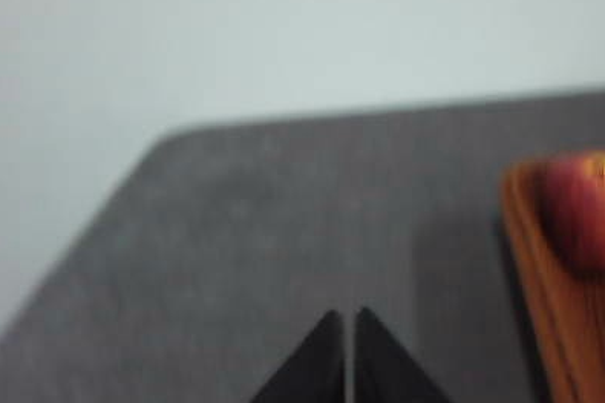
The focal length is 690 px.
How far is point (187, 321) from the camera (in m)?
0.461
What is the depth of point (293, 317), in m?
0.451
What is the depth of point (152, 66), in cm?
74.9
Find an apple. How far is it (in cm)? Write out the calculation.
Location: (602, 196)
Edges: (601, 152), (601, 271)
Apparent size = 271 - 152 = 119 px
Real size ≈ 7.4 cm
Distance from the camera = focal length · real size / apparent size = 690 · 7.4 / 119 = 42.9 cm
